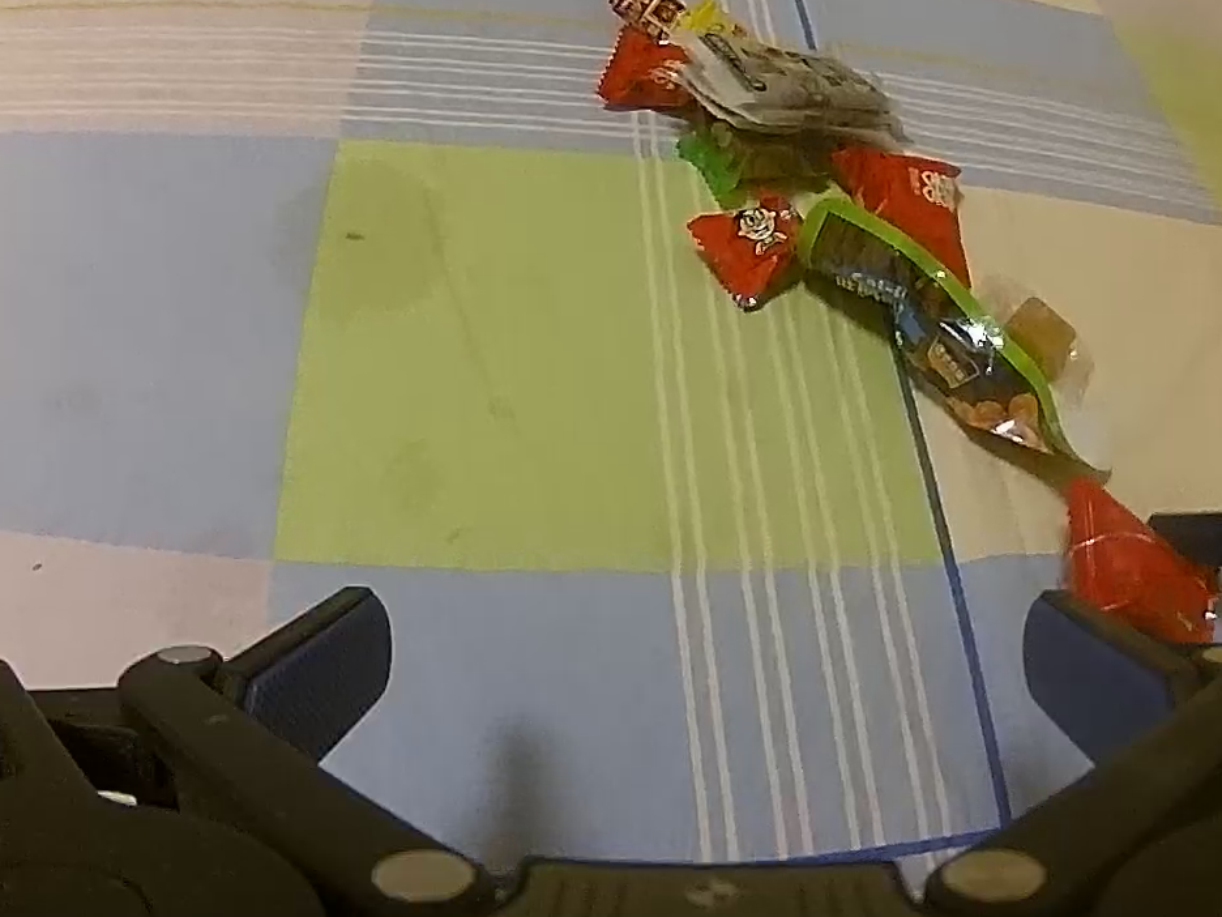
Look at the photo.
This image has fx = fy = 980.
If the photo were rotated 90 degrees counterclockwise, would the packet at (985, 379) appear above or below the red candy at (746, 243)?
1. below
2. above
2.
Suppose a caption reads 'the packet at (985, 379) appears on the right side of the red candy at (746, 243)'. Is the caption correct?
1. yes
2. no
1.
